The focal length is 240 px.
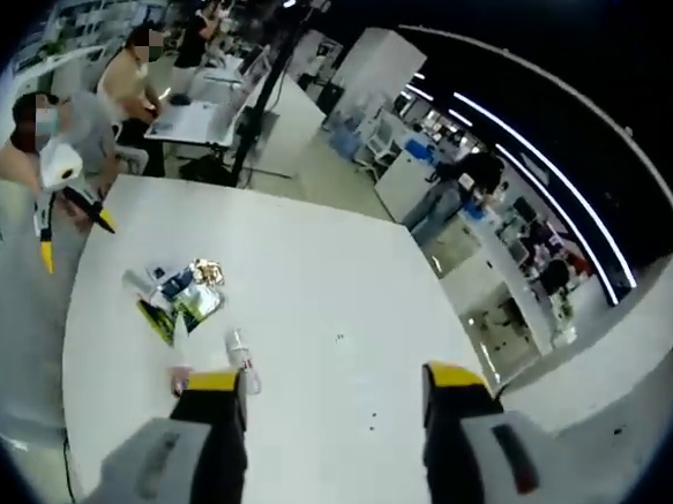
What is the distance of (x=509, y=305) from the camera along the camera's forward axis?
2309mm

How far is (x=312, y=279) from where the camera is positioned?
60.3cm

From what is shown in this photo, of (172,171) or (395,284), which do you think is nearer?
(395,284)

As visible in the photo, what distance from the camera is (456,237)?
3.742 m

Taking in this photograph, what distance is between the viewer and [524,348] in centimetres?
206.1

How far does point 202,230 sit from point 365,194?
8.696 feet

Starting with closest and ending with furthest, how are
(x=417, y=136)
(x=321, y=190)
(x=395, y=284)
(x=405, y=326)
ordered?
(x=405, y=326) < (x=395, y=284) < (x=321, y=190) < (x=417, y=136)

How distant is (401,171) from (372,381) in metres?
2.718

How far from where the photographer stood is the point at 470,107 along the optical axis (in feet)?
12.592

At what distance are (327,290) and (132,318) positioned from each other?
0.456m

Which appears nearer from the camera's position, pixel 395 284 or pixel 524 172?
pixel 395 284

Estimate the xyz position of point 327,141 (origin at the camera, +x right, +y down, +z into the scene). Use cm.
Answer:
(-14.9, -182.1, 368.3)

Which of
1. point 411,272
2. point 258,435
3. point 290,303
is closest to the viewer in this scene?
point 258,435

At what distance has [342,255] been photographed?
730 millimetres

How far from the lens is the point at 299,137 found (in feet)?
6.577

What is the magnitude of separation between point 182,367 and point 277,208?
1.742 ft

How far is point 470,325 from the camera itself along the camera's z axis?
2.585 meters

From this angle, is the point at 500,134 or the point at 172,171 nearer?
the point at 172,171

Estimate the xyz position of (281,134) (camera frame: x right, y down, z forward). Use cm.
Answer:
(-48.6, -104.3, 192.2)

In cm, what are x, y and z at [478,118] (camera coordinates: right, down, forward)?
(298.4, -284.8, 388.2)

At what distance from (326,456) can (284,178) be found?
7.616 ft

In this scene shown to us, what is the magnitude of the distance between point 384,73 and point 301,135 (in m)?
2.883

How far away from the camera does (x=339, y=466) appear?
12.46 inches
